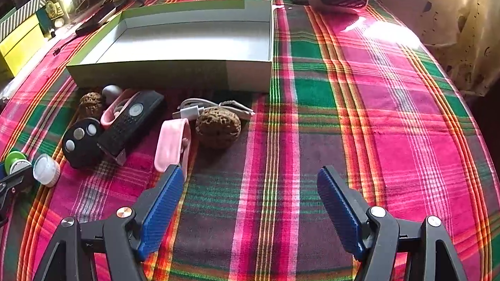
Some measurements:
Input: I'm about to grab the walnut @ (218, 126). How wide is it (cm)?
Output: Around 3.1 cm across.
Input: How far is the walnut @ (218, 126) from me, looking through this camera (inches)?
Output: The walnut @ (218, 126) sits about 5.6 in away.
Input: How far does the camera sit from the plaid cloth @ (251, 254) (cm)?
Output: Close to 10.8 cm.
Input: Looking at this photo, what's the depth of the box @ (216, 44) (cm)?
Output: Estimated at 25.0 cm.
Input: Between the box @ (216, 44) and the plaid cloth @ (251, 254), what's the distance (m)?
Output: The distance is about 0.223 m.
